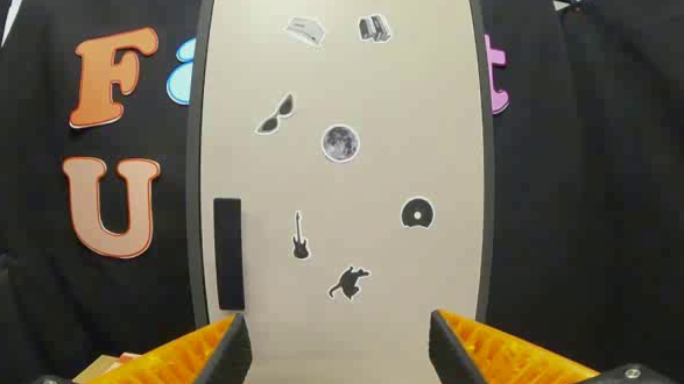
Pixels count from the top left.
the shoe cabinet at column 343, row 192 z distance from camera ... 430 mm
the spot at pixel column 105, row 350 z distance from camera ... 859 mm
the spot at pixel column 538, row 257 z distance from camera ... 1069 mm
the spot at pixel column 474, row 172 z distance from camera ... 460 mm
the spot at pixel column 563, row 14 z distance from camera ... 1087 mm
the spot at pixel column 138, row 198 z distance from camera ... 873 mm
